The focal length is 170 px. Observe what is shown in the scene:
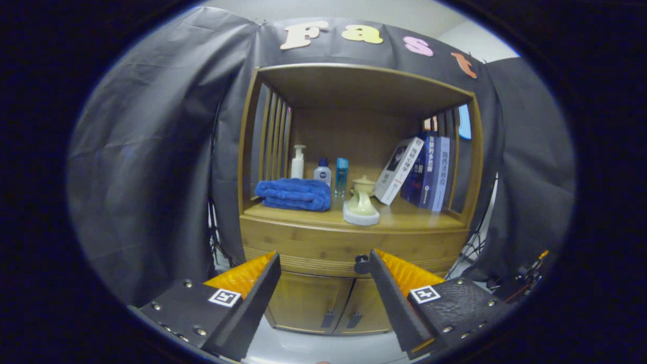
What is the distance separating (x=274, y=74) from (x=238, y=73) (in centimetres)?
53.2

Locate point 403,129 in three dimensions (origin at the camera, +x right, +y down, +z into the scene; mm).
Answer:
(328, -250, 639)

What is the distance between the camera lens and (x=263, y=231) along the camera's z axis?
33.0 cm

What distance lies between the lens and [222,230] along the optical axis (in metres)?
0.723

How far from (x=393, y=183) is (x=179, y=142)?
2.591ft

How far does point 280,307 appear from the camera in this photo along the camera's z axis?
373 millimetres

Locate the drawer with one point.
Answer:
[311,247]

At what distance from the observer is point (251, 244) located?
335mm

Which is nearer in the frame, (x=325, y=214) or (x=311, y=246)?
(x=311, y=246)

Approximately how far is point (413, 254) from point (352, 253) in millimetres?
140

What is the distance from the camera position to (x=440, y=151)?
1.394 ft

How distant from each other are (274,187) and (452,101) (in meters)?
0.565

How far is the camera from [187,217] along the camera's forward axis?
56.6 centimetres

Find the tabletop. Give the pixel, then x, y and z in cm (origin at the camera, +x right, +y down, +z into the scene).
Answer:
(406, 218), at (20.0, 9.9, 37.5)

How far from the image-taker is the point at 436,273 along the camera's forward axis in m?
0.309

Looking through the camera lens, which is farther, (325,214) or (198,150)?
(198,150)

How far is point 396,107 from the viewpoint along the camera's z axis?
1.704 feet

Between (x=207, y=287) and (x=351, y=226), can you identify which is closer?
(x=207, y=287)

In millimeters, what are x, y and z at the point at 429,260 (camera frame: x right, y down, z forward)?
(245, 206, 308)
